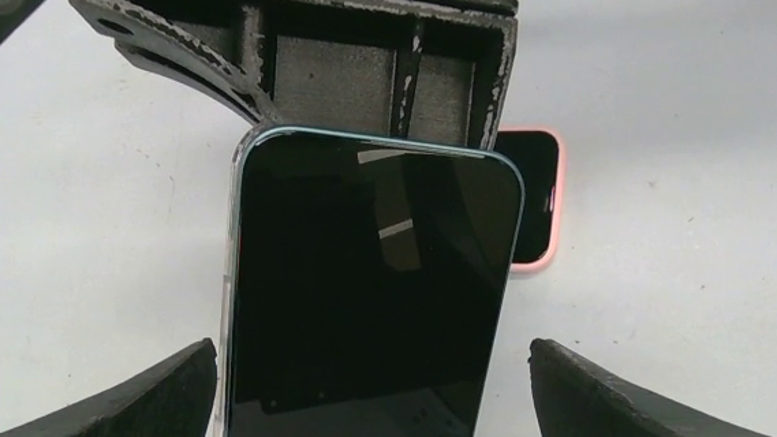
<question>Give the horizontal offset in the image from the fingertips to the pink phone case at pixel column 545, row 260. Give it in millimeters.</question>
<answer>Right 85 mm</answer>
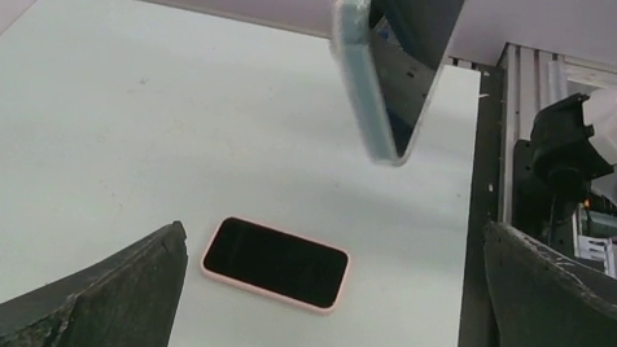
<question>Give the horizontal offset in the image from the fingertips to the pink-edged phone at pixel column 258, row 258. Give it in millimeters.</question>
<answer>Left 83 mm</answer>
